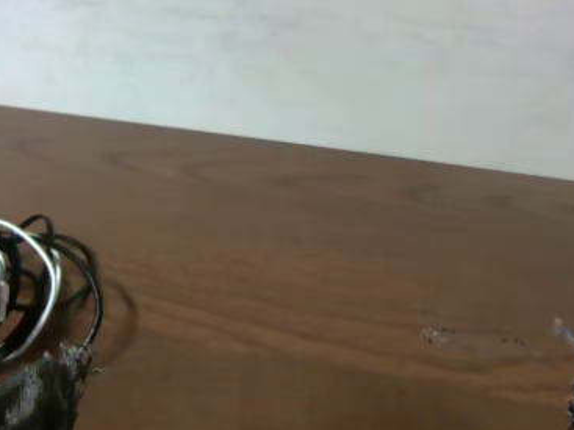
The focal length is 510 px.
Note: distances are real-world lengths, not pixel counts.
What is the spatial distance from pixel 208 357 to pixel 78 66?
1.506ft

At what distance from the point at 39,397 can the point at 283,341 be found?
0.845 ft

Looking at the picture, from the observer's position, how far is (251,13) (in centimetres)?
55.7

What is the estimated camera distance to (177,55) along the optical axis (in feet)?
1.958

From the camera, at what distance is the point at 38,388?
0.087 meters

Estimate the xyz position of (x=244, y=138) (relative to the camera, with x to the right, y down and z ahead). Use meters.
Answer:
(-0.050, -0.093, 0.628)

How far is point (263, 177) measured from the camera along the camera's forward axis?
538mm

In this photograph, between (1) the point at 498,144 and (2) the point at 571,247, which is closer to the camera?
(2) the point at 571,247

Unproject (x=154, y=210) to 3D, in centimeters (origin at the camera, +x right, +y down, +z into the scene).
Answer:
(-12.1, -0.4, 47.3)

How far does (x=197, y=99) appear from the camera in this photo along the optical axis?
0.617 m

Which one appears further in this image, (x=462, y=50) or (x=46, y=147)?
(x=46, y=147)

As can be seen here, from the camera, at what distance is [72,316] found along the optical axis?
1.141 feet

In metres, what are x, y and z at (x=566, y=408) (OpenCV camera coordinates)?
(0.168, 0.117, 0.292)

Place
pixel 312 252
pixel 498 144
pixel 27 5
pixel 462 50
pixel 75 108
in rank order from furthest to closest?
pixel 75 108 > pixel 27 5 > pixel 498 144 > pixel 462 50 > pixel 312 252

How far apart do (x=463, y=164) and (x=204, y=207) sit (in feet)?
1.007

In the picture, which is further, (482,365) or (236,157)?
(236,157)

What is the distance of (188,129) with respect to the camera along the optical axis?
25.18 inches

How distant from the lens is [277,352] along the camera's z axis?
32.6cm

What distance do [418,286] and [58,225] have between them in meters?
0.306

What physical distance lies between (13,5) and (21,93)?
107 millimetres

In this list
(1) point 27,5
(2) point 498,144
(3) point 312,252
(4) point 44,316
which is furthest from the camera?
(1) point 27,5

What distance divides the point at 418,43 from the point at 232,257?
307mm

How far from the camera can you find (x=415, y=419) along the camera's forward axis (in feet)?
0.929
